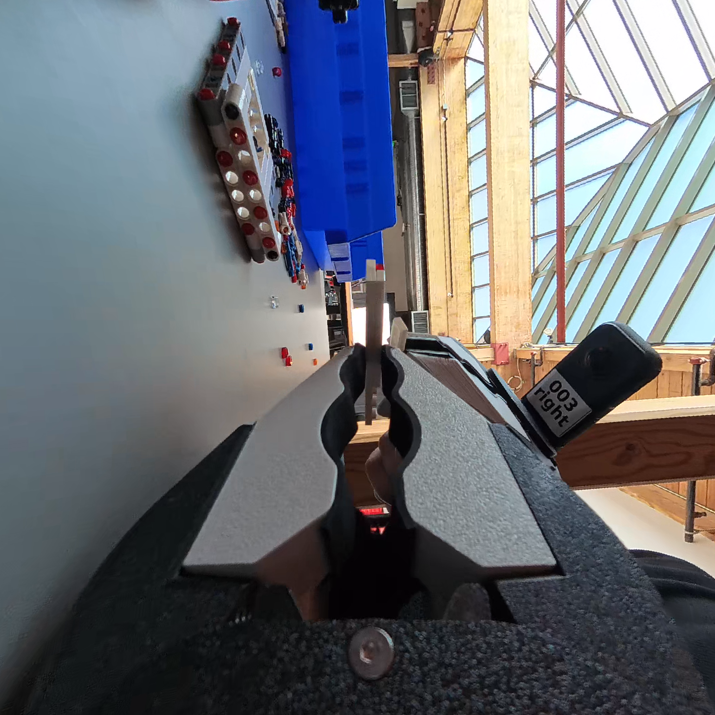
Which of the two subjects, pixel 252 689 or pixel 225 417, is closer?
pixel 252 689

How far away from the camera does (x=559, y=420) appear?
0.249m

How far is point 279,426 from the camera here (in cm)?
9.5

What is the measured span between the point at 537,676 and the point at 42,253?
0.100m

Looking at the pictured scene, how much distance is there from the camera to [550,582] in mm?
57

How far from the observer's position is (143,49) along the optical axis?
0.116 metres

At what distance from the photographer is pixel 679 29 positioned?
5.046 metres

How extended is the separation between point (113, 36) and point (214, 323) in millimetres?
79

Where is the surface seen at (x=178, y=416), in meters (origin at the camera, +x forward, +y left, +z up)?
(0.110, 0.052, -0.018)

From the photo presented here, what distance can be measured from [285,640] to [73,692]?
28 millimetres

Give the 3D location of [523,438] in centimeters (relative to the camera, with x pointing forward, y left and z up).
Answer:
(18.0, -8.3, -4.2)

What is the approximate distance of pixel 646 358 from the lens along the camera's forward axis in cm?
21.4

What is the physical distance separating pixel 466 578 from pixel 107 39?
141 mm

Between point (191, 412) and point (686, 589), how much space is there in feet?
1.233

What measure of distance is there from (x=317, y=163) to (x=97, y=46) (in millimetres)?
358

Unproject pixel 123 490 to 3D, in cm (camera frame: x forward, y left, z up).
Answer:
(8.2, 5.1, -3.0)

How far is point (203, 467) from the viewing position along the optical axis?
3.28 inches

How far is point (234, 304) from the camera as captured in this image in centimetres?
17.1

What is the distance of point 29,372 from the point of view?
0.064 metres
